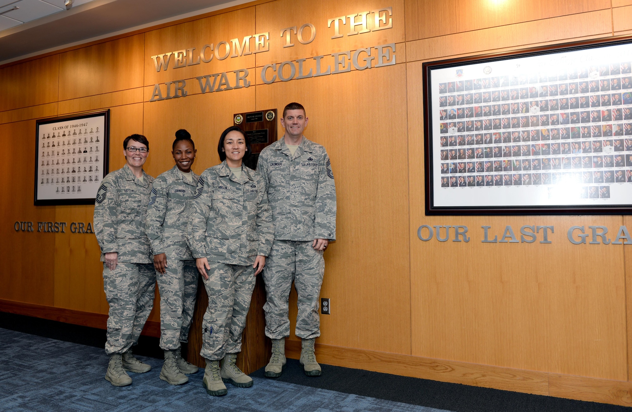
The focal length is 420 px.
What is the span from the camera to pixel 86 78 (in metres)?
4.78

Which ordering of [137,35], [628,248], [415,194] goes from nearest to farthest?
[628,248] < [415,194] < [137,35]

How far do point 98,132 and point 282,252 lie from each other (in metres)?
2.94

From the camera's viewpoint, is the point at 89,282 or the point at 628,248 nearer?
the point at 628,248

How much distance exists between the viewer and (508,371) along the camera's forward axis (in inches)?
108

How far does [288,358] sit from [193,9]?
337cm

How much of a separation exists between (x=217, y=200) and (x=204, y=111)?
5.05 feet

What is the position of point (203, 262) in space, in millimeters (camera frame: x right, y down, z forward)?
(-743, 375, 2750)

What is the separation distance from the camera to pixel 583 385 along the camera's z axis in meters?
2.57

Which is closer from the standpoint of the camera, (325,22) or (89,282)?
(325,22)

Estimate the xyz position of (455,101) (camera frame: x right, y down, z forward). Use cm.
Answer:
(99, -74, 296)

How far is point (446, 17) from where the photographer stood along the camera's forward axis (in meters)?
3.02

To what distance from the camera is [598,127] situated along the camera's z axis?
2604 millimetres

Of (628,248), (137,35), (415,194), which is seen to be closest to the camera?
(628,248)

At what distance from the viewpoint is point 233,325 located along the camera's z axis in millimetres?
2869

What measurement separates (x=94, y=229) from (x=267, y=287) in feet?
4.21

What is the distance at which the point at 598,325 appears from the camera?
257 centimetres

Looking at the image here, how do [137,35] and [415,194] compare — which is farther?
[137,35]

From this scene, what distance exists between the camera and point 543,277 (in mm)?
2707

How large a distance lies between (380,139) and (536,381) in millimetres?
1950

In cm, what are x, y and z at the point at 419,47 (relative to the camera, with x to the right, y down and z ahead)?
(77, -118, 311)

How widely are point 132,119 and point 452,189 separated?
336 cm

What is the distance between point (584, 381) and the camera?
2.56 metres
